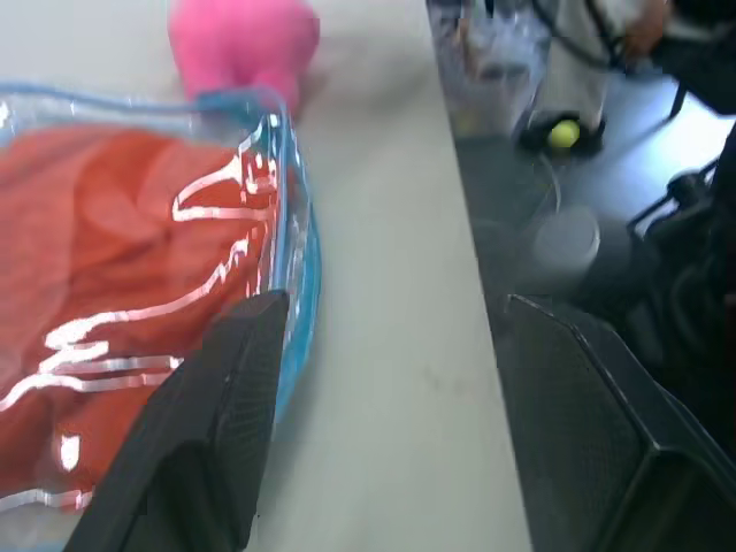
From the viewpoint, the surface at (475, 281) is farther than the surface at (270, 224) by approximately three centimetres.
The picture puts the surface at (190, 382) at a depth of seven centimetres.
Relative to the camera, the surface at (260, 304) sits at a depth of nine centimetres.
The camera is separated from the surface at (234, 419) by six centimetres.
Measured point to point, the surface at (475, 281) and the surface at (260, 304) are eighteen centimetres apart.
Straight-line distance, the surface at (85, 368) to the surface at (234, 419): fourteen centimetres.
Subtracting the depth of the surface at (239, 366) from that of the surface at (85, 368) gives eleven centimetres.
